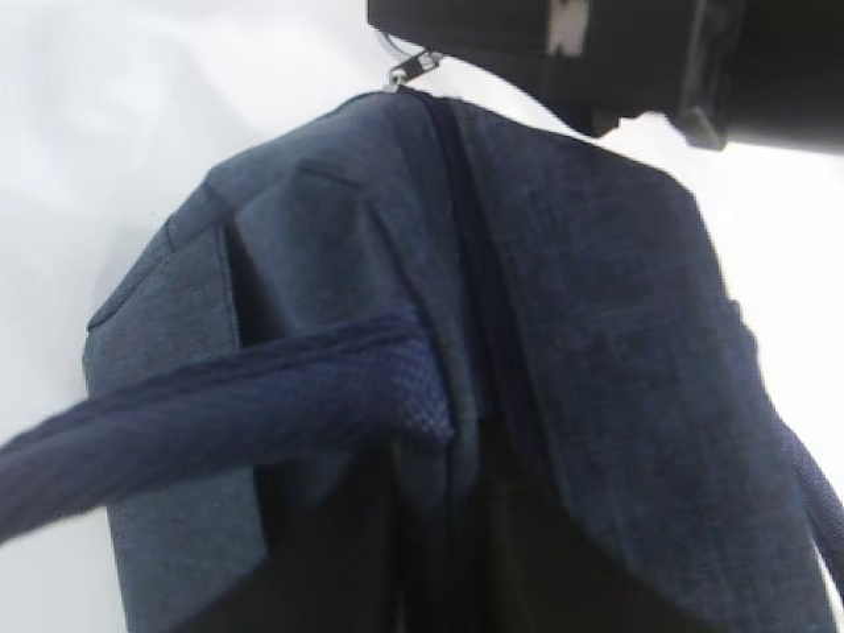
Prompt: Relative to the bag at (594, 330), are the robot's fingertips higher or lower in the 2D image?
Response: lower

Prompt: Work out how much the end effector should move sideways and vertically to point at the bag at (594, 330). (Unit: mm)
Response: right 25 millimetres, then up 33 millimetres

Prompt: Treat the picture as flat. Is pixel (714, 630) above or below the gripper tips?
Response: below

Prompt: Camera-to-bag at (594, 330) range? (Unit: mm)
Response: about 105 millimetres

